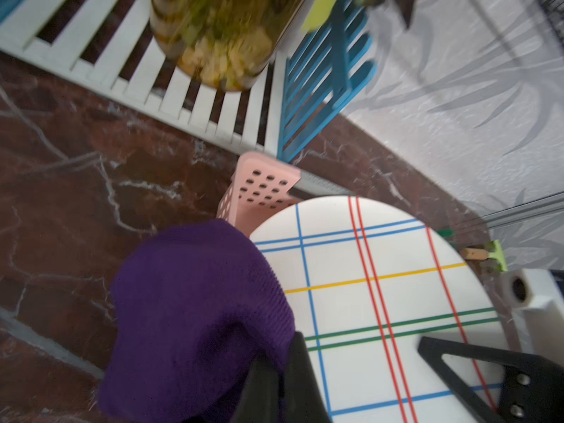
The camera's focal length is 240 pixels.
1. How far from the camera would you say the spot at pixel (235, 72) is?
282 millimetres
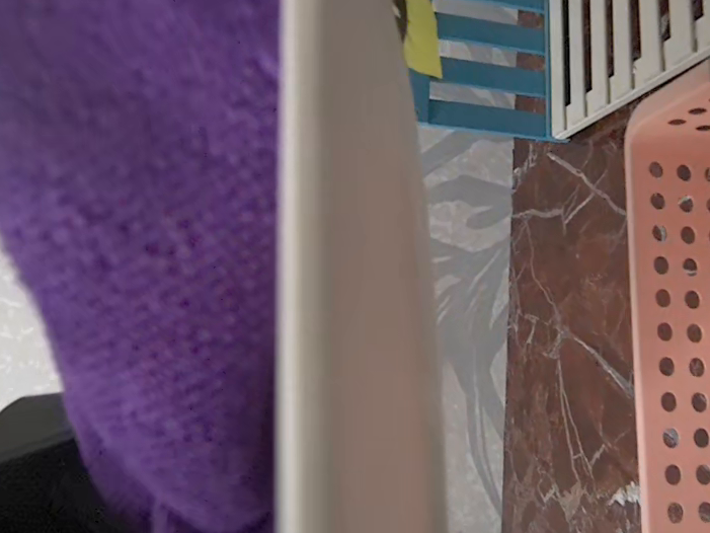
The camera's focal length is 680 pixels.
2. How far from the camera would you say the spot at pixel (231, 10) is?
61 millimetres
